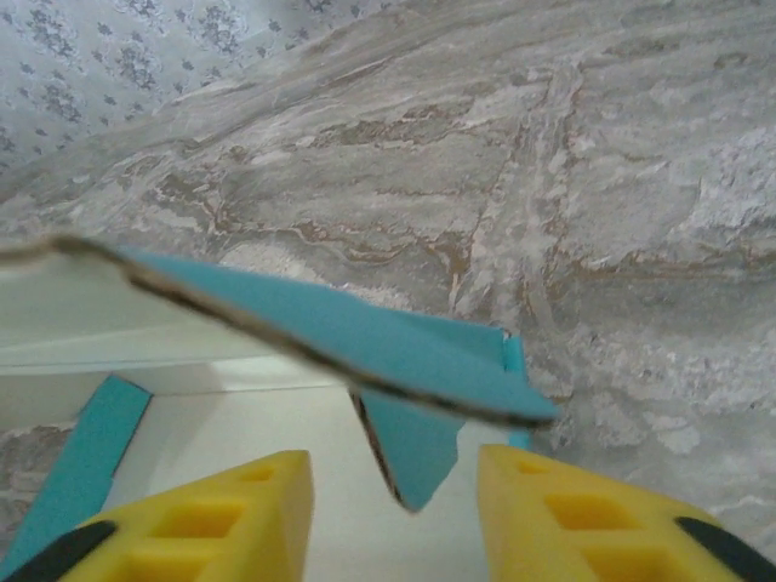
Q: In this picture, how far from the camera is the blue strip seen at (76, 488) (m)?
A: 0.209 m
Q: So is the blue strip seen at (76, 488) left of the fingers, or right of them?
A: left
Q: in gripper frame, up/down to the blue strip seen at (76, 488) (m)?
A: 0.097 m down
